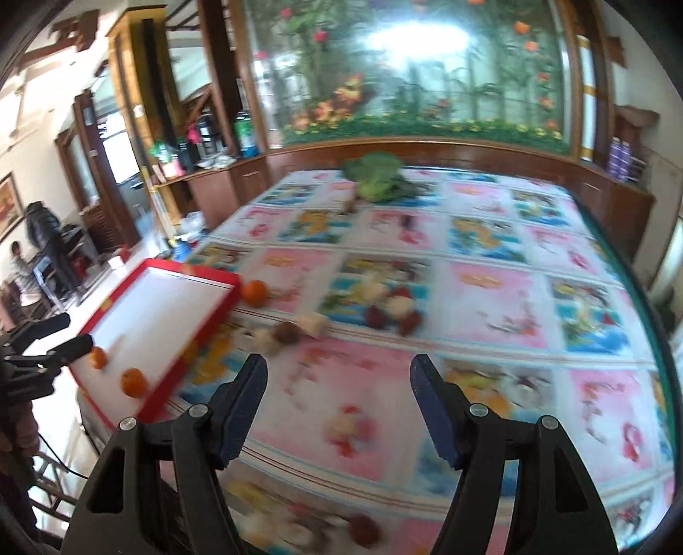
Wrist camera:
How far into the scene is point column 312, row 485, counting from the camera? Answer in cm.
16 cm or so.
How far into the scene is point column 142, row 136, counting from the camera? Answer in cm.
140 cm or so.
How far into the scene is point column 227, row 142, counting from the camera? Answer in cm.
139 cm or so.
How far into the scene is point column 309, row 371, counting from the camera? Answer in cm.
24 cm or so.
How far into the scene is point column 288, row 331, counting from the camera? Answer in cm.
26 cm or so.
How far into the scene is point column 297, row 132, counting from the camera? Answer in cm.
131 cm or so.
